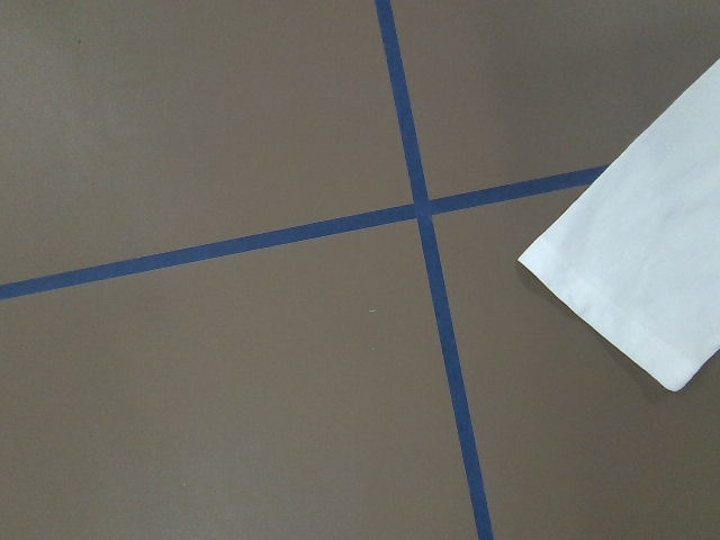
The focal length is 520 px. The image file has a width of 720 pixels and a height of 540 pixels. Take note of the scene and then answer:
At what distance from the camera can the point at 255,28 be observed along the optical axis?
1.140 ft

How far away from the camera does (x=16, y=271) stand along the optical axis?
1.170 feet

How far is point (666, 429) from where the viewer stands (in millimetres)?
334

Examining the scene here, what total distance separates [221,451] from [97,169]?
0.207 meters

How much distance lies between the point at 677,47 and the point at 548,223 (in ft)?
0.454

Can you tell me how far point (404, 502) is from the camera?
13.46 inches

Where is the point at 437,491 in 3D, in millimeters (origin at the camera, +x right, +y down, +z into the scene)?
(50, 142, 341)

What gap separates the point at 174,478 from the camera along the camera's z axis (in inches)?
13.81

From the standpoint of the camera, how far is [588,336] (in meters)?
0.336

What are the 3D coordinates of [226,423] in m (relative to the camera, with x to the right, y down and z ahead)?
(-0.089, 0.100, 0.349)

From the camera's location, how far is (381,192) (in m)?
0.342

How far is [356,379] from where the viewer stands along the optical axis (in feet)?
1.128

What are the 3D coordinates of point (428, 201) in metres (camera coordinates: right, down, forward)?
(0.044, -0.046, 0.341)

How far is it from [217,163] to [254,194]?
0.032 meters

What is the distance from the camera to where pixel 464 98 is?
0.340 metres

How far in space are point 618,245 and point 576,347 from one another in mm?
70

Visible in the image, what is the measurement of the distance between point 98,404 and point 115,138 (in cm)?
18.0

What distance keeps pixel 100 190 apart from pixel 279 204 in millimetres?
122
